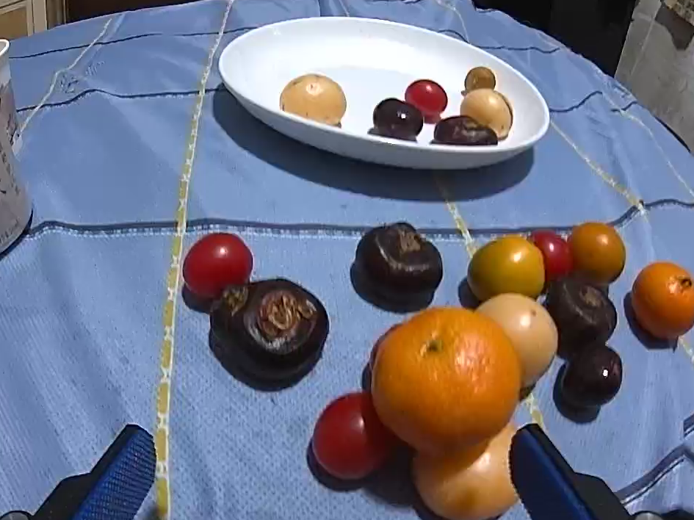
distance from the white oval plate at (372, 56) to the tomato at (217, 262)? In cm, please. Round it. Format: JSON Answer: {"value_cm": 31}
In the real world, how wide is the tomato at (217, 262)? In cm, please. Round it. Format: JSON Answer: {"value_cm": 3}
